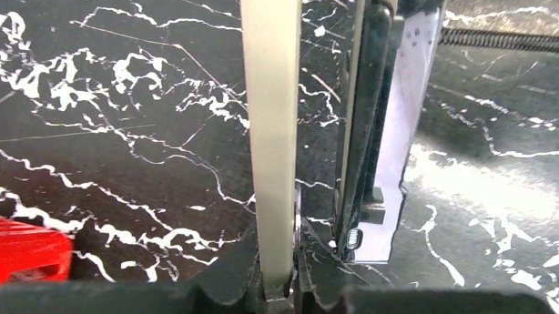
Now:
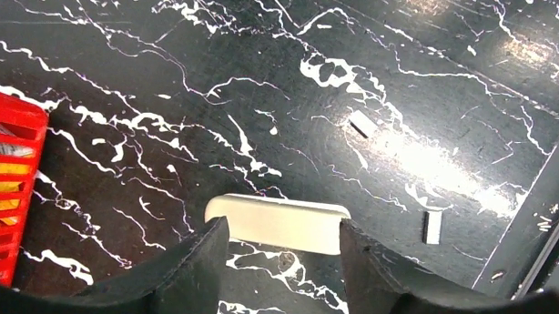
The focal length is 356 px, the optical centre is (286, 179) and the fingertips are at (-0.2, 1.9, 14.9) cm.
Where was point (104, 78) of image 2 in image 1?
[129, 191]
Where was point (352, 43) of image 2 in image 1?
[424, 123]
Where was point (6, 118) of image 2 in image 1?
[31, 258]
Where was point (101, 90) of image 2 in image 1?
[127, 205]
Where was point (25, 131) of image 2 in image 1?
[45, 269]
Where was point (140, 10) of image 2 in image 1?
[164, 110]
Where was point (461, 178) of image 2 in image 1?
out of view
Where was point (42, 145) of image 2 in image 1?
[67, 274]
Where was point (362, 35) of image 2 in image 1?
[436, 112]
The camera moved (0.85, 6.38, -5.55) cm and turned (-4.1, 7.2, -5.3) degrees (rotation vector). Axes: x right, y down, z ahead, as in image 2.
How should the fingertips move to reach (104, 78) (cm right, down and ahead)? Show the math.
Same point in image 1: (129, 191)
Lens distortion: small
Without the rotation = (129, 191) rotated by (4.1, -7.2, 5.3) degrees = (73, 148)
Parallax in y = 148 - 78 = 70 px
Pixels from centre = 148 - 179 = -31 px
Depth = (focal length * move down - pixels from centre * move ahead) / parallax = (356 * 6.38 - (-31) * (-5.55)) / 70 = (2271.28 - 172.05) / 70 = 2099.23 / 70 = 30.0 cm
Right of the camera ≈ -15.5 cm
Down from the camera ≈ -8.6 cm
Offset = (right, down, depth) - fingertips = (-15.5, -8.6, 30.0) - (-0.2, 1.9, 14.9) = (-15.3, -10.5, 15.1) cm
If I closed now, would that point be between the fingertips? no
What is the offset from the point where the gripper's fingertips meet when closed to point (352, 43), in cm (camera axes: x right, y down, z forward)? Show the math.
Same point in image 1: (424, 123)
Lens distortion: small
Without the rotation = (424, 123) rotated by (4.1, -7.2, 5.3) degrees = (382, 110)
Parallax in y = 110 - 43 = 67 px
Pixels from centre = 110 - 179 = -69 px
Depth = (focal length * move down - pixels from centre * move ahead) / parallax = (356 * 6.38 - (-69) * (-5.55)) / 67 = (2271.28 - 382.95) / 67 = 1888.33 / 67 = 28.2 cm
Right of the camera = (x - centre x) * depth / focal length = (352 - 286) * 28.2 / 356 = 5.2 cm
Down from the camera = (y - centre y) * depth / focal length = (43 - 179) * 28.2 / 356 = -10.8 cm
Offset = (right, down, depth) - fingertips = (5.2, -10.8, 28.2) - (-0.2, 1.9, 14.9) = (5.4, -12.7, 13.3) cm
If I closed now, would that point be between the fingertips? no
